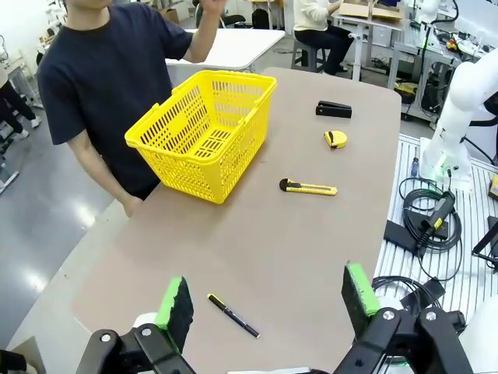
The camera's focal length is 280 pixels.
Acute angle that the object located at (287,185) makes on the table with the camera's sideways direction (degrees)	12 deg
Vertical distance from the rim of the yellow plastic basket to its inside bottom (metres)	0.185 m
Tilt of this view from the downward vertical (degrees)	41 deg
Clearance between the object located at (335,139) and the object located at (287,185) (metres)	0.145 m
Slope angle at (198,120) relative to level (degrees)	81 deg
